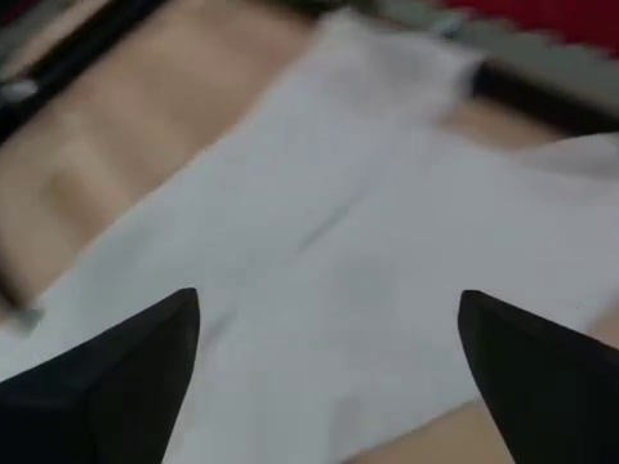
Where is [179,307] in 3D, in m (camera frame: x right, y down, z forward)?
(-0.028, 0.016, 0.090)

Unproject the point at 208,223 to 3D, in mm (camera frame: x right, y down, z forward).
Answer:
(-87, -7, 354)

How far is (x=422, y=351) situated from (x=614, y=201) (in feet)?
0.493

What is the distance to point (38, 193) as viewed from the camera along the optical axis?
44.6 cm

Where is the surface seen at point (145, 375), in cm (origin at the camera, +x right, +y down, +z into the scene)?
(-3.0, 2.6, 7.4)

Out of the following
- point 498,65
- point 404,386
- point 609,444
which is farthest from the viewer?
point 498,65

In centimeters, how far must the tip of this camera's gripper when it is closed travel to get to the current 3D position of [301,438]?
17.6

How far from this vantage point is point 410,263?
0.933 ft

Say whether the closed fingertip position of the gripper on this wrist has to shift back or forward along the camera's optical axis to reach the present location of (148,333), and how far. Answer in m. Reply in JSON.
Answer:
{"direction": "back", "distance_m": 0.033}

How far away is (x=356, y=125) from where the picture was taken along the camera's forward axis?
14.07 inches

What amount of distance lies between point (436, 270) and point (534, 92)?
0.157m

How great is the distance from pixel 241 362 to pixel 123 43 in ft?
1.575

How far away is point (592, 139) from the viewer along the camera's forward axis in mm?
277

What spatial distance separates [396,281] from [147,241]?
0.219 meters

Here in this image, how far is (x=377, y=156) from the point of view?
13.20 inches

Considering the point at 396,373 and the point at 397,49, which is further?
the point at 397,49

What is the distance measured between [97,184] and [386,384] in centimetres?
34.6

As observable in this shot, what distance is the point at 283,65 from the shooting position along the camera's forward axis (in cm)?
42.5

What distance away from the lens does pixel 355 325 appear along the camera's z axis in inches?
10.82

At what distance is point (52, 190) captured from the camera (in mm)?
441

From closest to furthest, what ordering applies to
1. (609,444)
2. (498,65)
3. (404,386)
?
(609,444)
(404,386)
(498,65)

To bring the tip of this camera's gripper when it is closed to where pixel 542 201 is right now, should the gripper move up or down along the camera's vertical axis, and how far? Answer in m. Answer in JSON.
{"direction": "up", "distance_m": 0.039}

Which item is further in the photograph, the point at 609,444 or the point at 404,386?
the point at 404,386

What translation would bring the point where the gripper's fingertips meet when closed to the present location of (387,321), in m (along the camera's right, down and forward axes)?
(0.044, 0.038, 0.161)

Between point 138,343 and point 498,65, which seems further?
point 498,65

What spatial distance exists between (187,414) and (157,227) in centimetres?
16.5

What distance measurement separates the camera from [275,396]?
0.875ft
